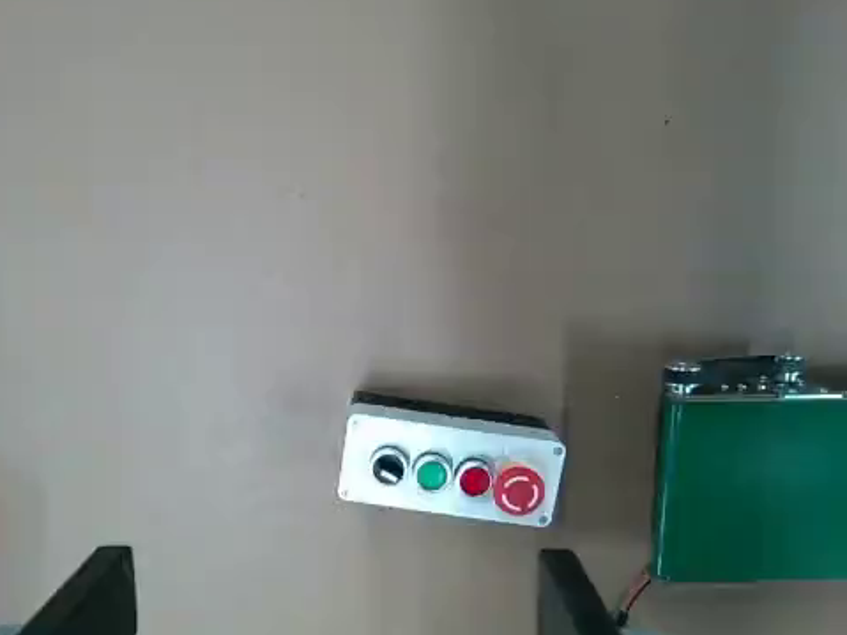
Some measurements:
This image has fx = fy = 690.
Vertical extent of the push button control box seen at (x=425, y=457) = 86 millimetres
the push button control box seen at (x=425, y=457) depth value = 525 millimetres
